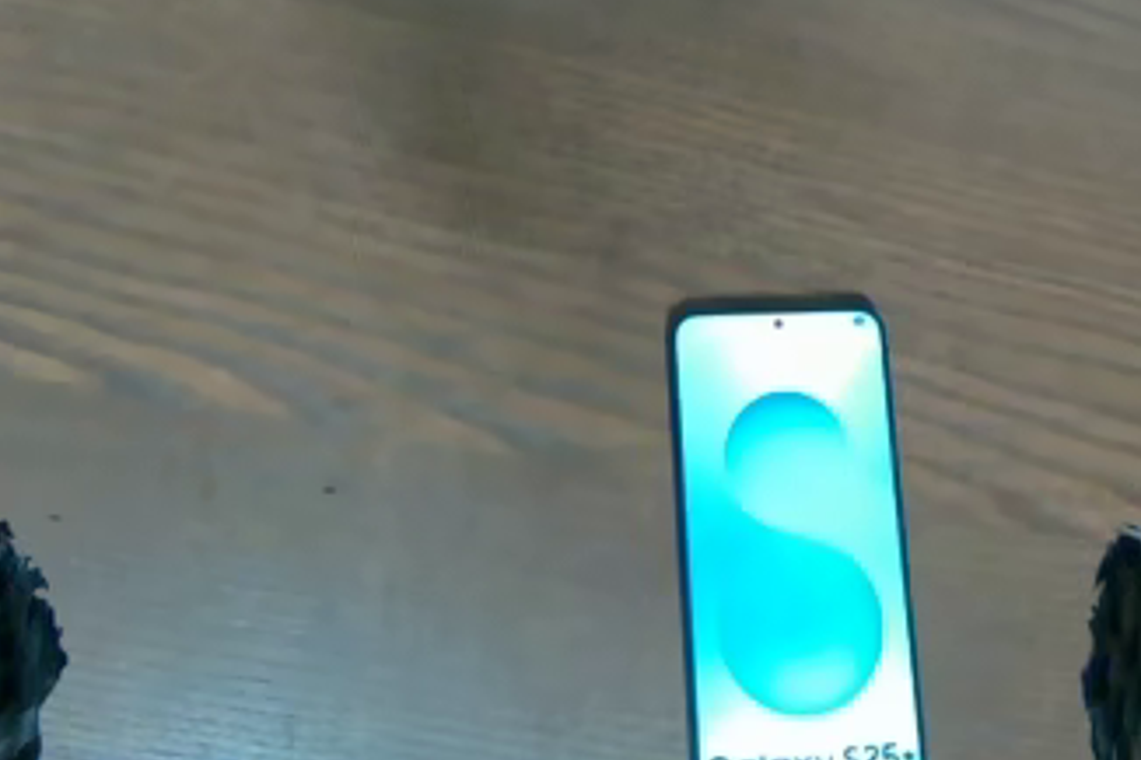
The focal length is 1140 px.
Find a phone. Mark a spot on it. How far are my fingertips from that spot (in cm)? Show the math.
Where the fingertips would meet: pixel (572, 621), depth ≈ 9.5 cm
Phone: pixel (778, 387), depth ≈ 38.0 cm
Forward = object depth - fingertip depth = 38.0 - 9.5 = 28.5 cm
Right of the fingertips ≈ 6.6 cm
Down from the fingertips ≈ 2.2 cm
Total distance = √(forward² + right² + down²) = √(28.5² + 6.6² + 2.2²) = 29.3 cm
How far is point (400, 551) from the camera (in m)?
0.358
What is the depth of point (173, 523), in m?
0.350
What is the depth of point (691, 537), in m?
0.366
